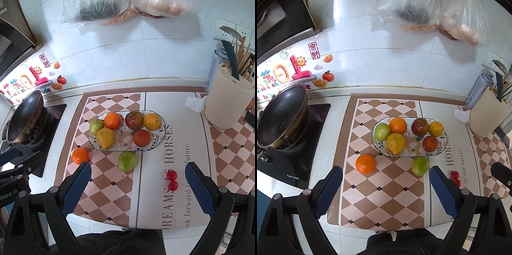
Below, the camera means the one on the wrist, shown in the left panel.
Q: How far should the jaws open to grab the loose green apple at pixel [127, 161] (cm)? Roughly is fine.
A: 6 centimeters
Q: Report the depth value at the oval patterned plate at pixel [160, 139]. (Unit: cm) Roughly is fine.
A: 40 centimeters
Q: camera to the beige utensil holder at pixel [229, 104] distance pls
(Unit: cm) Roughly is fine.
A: 31 centimeters
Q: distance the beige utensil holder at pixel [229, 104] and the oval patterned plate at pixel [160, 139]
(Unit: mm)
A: 254 millimeters
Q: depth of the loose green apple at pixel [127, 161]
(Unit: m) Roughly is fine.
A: 0.35 meters
